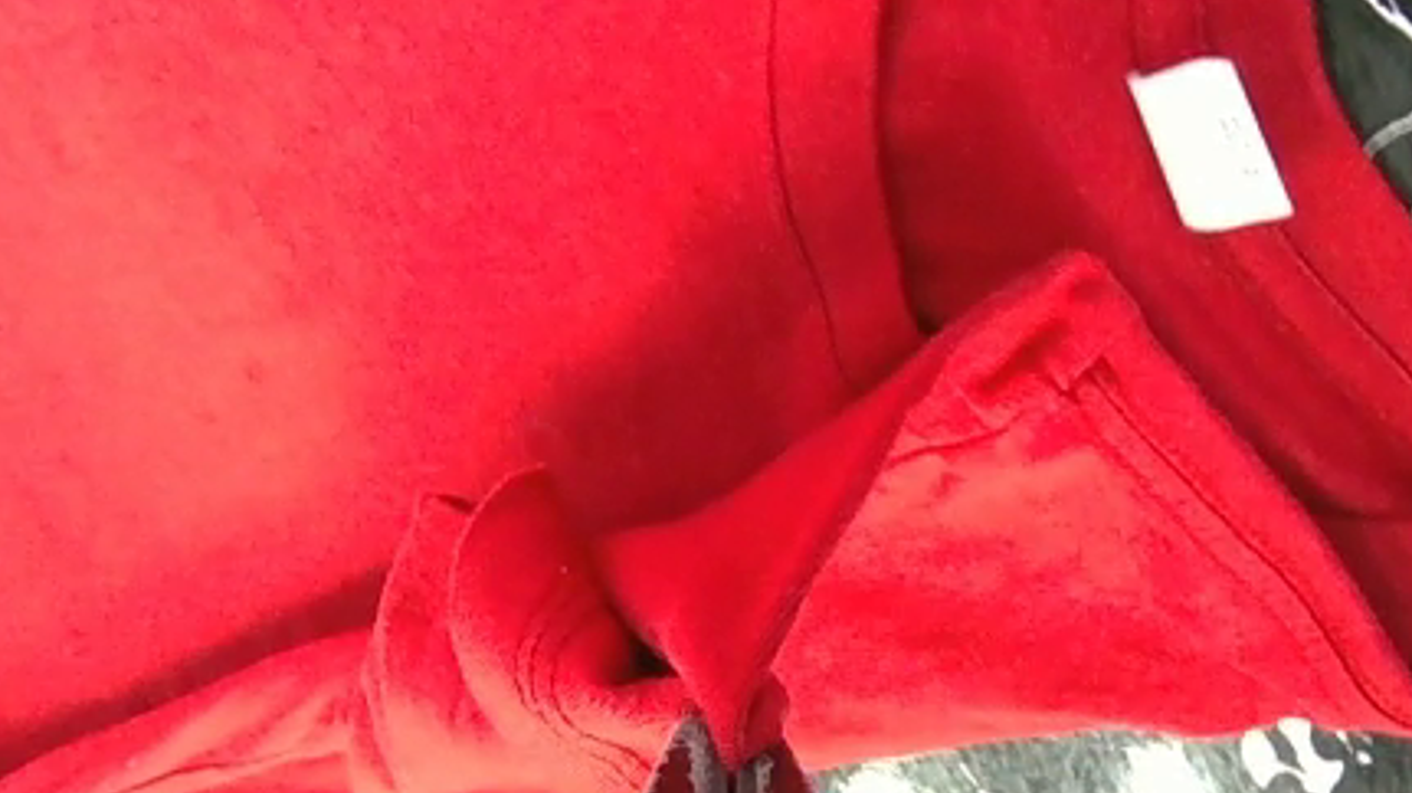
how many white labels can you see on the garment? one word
one
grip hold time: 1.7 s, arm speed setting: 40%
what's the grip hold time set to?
The grip hold time is 1.7 s.
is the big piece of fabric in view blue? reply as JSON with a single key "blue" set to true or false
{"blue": false}
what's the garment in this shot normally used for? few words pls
wearing on the upper body
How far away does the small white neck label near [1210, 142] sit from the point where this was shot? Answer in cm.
around 20 cm
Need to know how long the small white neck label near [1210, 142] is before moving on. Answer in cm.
around 3 cm
